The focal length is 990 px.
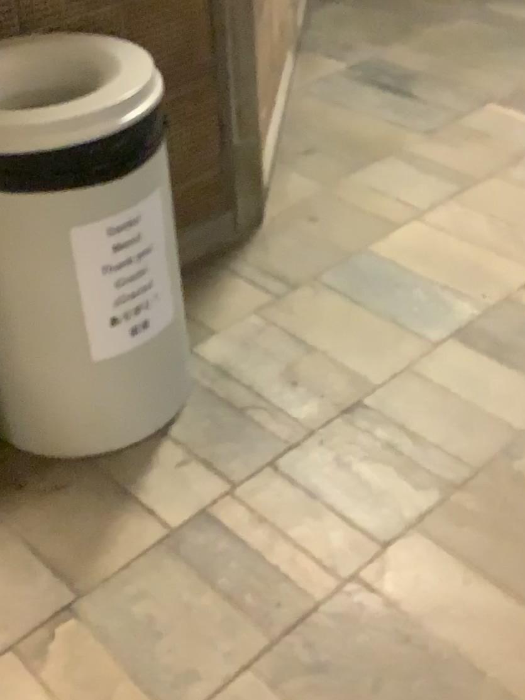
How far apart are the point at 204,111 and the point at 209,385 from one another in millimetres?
722

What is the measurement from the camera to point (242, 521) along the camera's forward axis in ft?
6.10

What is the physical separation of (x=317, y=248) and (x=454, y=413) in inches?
28.2

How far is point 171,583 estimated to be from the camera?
5.74 ft

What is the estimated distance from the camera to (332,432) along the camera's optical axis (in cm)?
204

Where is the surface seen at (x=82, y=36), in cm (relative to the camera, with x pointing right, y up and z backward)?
(-36, 63, -193)

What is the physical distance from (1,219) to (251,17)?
4.19ft

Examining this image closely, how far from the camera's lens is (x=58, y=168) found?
1.64 m

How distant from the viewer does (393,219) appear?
2.71 metres

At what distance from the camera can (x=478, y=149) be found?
3.04m

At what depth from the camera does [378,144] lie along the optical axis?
3.08m

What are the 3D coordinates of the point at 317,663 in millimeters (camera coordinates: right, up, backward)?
(87, -493, -1605)

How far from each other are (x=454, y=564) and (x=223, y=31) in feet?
4.46

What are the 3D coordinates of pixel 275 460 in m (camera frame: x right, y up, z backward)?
(0.03, -0.22, -1.99)

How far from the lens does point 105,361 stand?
6.16ft

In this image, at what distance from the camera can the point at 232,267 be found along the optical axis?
8.41ft
